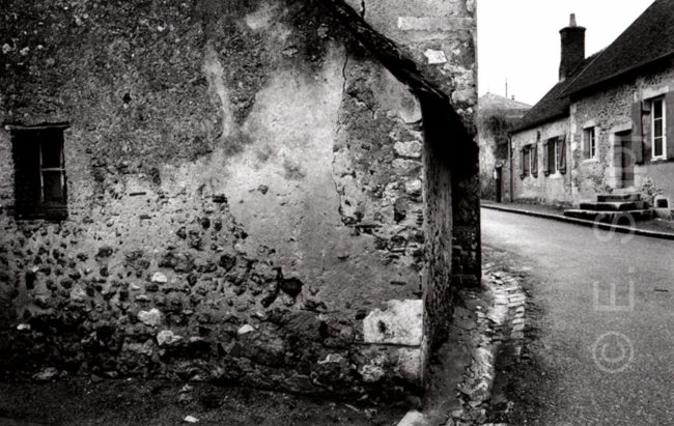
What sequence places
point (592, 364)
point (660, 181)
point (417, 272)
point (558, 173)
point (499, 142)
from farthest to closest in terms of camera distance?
point (499, 142)
point (558, 173)
point (660, 181)
point (592, 364)
point (417, 272)

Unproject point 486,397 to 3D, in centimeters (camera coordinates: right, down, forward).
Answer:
(126, 155, 450)

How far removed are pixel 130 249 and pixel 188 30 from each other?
6.27 ft

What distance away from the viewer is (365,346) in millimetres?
4133

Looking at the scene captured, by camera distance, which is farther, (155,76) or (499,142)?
(499,142)

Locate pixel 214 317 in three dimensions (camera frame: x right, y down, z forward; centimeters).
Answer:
(-102, 87, 444)

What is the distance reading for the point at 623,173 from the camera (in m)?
17.5

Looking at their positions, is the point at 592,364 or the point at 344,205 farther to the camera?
the point at 592,364

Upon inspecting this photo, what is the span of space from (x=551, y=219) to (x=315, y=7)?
50.0 feet

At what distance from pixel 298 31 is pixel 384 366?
2.68m

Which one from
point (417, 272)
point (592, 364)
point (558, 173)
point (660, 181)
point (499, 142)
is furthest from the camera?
point (499, 142)

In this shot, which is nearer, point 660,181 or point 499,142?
point 660,181

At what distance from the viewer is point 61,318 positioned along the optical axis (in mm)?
4801

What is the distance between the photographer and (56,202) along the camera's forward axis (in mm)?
5062

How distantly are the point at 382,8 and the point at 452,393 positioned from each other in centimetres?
483

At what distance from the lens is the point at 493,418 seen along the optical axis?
420cm

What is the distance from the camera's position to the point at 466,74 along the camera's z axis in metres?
7.06

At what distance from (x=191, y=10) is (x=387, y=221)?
7.77 feet

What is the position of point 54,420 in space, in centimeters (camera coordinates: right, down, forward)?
(-221, 162, 418)

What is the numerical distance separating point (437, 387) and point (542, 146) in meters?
21.8

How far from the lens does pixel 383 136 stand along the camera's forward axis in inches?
161

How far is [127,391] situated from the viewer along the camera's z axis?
14.8 ft

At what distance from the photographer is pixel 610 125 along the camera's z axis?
1770 cm
